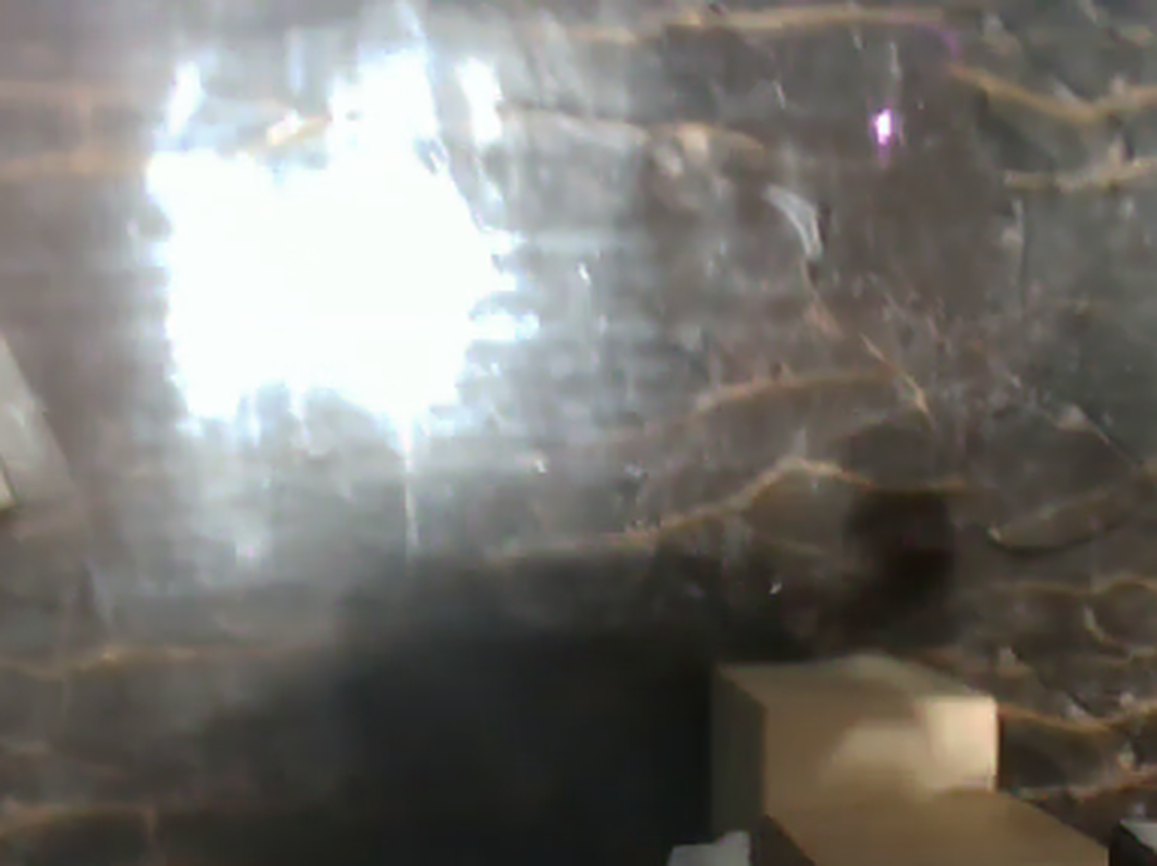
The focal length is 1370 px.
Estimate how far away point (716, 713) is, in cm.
31.9
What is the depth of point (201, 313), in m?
0.290
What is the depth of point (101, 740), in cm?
29.3
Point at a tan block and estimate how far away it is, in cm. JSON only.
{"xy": [849, 731], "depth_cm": 27.4}
